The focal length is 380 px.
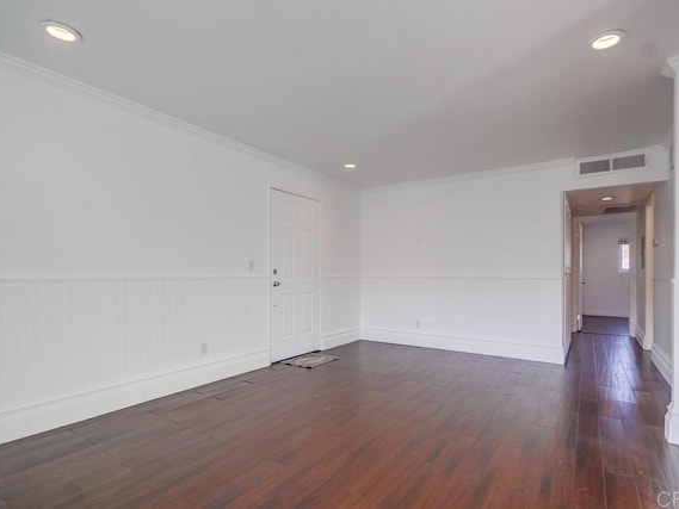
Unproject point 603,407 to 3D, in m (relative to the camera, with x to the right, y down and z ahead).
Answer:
(2.24, 1.30, 3.12)

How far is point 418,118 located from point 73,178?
2.84 m

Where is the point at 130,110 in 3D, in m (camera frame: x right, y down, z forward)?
(-1.75, -1.21, 3.20)

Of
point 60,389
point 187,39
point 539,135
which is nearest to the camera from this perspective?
point 187,39

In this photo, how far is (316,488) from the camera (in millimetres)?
1992

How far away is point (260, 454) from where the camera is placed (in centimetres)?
236

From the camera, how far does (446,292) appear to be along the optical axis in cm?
544

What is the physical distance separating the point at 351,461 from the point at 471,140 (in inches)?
127

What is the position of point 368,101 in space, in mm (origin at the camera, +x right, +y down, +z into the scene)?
(235, -1236, 3030)

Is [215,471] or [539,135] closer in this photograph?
[215,471]

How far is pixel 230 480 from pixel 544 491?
1672mm

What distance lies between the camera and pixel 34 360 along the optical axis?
8.73 feet

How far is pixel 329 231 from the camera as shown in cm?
562

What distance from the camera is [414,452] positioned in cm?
236

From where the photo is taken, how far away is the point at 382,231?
6.08m

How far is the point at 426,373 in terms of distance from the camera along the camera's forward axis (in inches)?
162

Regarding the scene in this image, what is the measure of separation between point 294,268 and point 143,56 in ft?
9.76

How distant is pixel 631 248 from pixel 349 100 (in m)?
6.35

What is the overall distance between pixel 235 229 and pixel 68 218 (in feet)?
5.07

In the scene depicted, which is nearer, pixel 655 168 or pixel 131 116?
pixel 131 116

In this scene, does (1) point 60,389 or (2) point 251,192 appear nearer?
(1) point 60,389

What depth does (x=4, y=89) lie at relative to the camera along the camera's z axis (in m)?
2.57

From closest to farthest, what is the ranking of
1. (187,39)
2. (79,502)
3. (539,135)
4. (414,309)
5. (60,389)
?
(79,502) < (187,39) < (60,389) < (539,135) < (414,309)
